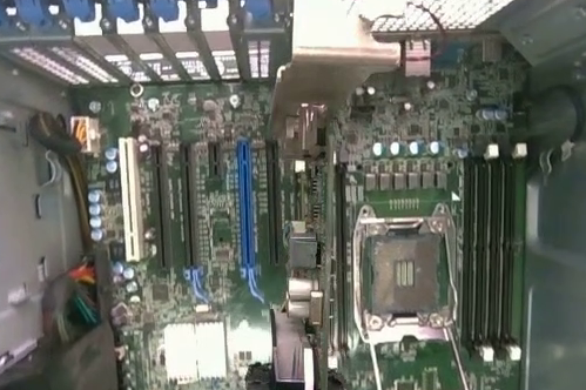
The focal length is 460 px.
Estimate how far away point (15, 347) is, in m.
0.248
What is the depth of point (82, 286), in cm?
31.0
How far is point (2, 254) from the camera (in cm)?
24.0
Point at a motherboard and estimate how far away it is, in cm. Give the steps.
Pixel: (204, 215)
Endpoints: (93, 238), (521, 242)
Apparent span = √((521 − 93)² + (242 − 238)²) = 428 px
Physical span ≈ 31.5 cm
Depth = focal length × physical span ÷ apparent span = 460 × 31.5 ÷ 428 = 33.9 cm
